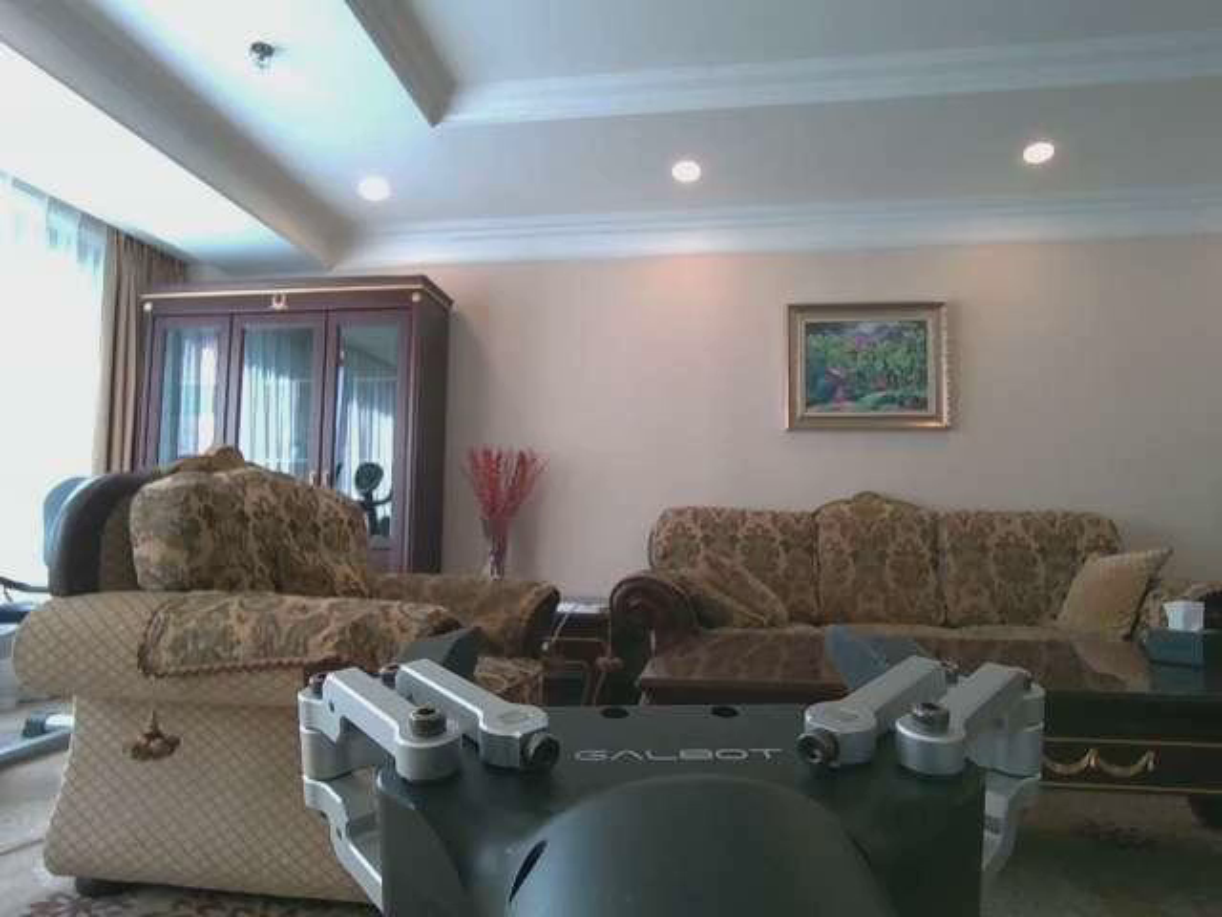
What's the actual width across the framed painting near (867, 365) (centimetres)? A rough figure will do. 77 cm
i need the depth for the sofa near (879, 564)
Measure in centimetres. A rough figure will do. 331 cm
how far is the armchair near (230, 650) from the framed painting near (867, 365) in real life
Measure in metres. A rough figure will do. 3.12 m
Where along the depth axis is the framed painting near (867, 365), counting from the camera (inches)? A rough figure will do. 145 in
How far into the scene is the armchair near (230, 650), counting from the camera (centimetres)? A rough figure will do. 147 cm
